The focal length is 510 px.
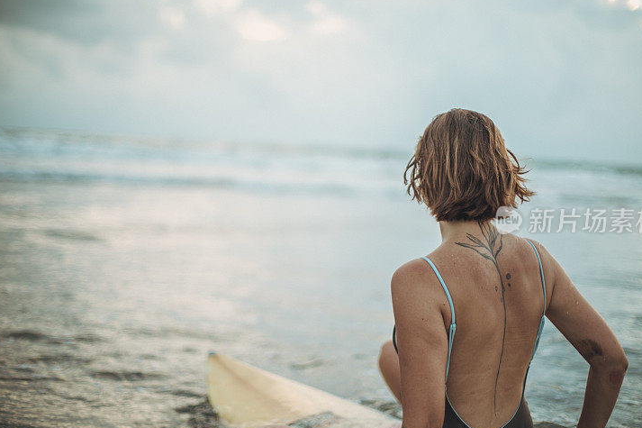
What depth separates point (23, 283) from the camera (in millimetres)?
4979

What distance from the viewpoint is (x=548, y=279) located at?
158 centimetres

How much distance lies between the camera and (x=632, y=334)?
3.92 m

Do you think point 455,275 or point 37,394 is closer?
point 455,275

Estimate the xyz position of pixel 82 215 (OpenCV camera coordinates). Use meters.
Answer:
(-4.13, 0.03, 8.93)

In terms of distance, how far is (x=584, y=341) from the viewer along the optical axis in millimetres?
1673

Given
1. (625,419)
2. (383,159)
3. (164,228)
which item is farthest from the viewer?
(383,159)

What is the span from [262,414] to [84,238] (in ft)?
17.8

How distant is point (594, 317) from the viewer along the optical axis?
1.66 meters

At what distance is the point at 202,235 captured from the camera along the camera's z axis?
783 centimetres

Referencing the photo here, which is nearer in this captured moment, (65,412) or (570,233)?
(65,412)

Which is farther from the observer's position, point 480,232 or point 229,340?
point 229,340

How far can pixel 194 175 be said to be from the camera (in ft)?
55.2

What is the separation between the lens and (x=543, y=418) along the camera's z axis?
267 centimetres

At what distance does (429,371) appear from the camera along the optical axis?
4.34ft

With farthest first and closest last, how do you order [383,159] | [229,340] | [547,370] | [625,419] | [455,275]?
[383,159], [229,340], [547,370], [625,419], [455,275]

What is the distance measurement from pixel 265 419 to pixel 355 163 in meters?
22.2

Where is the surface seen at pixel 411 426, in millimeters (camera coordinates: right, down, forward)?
(243, 572, 1358)

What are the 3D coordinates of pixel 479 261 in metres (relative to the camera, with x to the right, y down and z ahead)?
(0.47, 0.14, 1.48)

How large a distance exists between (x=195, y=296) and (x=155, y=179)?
10895 mm

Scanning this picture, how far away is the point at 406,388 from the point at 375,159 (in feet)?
88.5

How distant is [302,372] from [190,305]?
171 centimetres

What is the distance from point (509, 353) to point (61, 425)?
7.23ft
